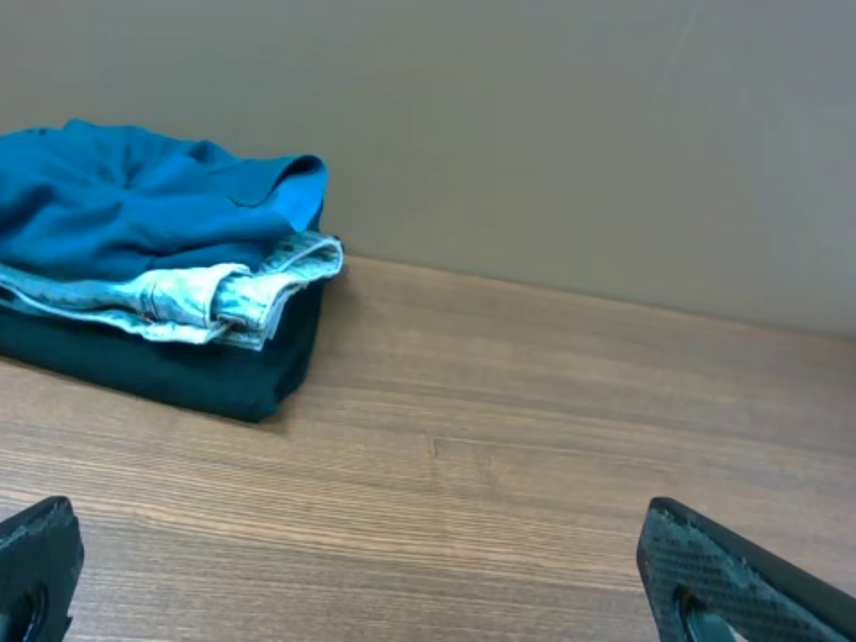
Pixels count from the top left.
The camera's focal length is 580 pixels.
Q: Where along the depth axis is the black garment at pixel <230, 382>, counting from the camera, in mm? Return JSON.
A: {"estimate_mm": 369}
Q: How far is the blue garment at pixel <88, 202> from where the fingertips are, in mm? Return JSON.
A: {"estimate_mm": 356}
Q: Gripper needs to go left or right to reach the black garment at pixel <230, 382>? Return JSON.
A: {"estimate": "left"}
